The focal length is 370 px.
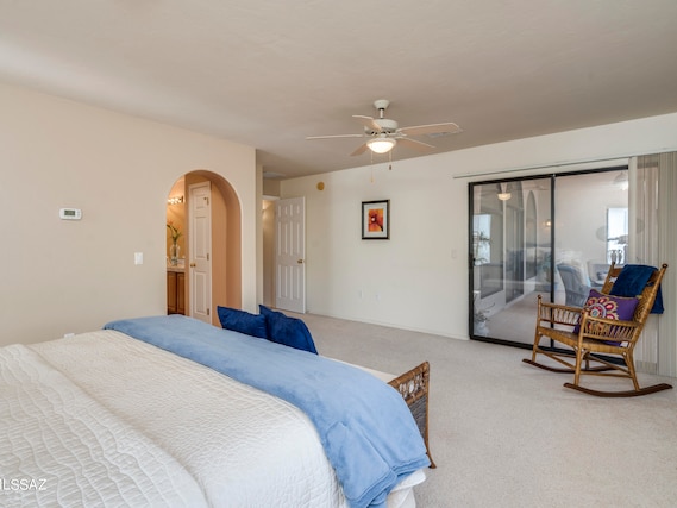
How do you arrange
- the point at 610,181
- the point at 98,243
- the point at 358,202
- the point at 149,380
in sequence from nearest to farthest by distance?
the point at 149,380, the point at 98,243, the point at 610,181, the point at 358,202

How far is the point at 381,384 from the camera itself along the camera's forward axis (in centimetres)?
156

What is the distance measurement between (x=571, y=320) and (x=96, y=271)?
4.74m

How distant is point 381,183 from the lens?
18.5ft

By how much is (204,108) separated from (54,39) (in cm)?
124

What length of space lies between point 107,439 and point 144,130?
3.29 metres

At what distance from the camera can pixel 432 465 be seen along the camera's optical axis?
210 cm

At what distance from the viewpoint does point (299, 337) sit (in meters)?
1.97

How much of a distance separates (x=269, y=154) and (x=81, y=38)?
287cm

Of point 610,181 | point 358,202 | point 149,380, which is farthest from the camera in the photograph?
point 358,202

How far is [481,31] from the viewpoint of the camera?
213cm

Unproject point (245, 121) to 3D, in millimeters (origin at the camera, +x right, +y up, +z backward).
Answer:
(-926, 1310, -3585)

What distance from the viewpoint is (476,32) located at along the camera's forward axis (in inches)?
84.2

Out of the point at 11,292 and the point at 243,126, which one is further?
the point at 243,126

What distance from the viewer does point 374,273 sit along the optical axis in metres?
5.74

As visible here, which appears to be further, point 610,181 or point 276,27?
point 610,181

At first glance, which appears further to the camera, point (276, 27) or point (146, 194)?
point (146, 194)

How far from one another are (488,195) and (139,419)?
4.51 metres

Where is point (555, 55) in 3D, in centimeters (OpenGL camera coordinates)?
(139, 128, -242)

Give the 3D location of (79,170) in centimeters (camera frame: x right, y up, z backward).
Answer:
(-227, 73, -309)

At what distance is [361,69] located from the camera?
8.33 feet

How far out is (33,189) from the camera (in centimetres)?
285

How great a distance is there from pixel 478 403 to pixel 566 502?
108cm
